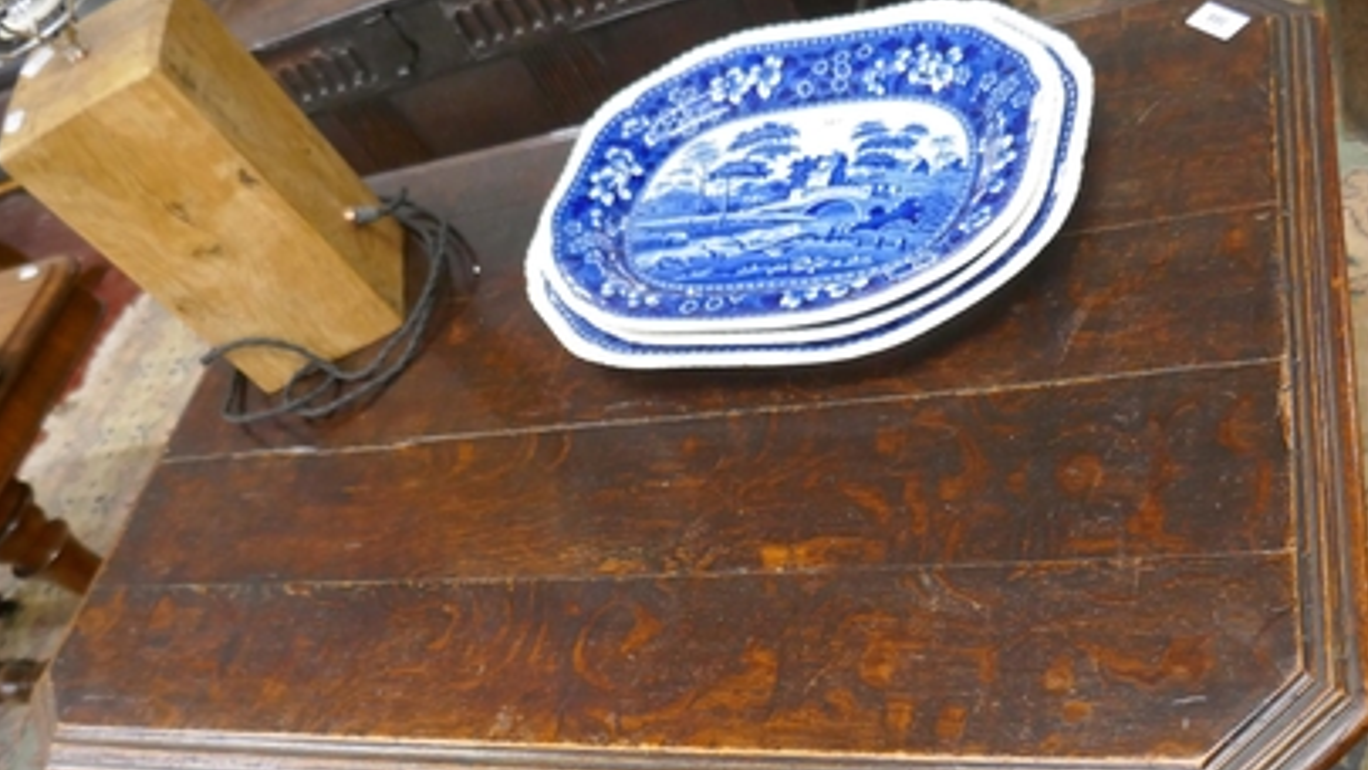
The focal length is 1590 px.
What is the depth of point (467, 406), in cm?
126.3
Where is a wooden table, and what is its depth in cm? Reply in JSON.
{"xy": [815, 548], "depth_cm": 106.2}
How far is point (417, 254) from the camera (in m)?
1.41
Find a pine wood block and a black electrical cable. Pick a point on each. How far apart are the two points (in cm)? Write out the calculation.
Pine wood block: at (204, 184), depth ~ 121.3 cm
Black electrical cable: at (376, 363), depth ~ 132.6 cm
Difference in the image plane ~ 16.2 cm
Depth difference = 132.6 - 121.3 = 11.3 cm
Distance = sqrt(difference in the image plane**2 + depth difference**2) = sqrt(16.2**2 + 11.3**2) = 19.8 cm
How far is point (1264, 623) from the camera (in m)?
0.94
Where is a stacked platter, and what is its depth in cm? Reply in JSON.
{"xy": [812, 187], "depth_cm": 122.2}
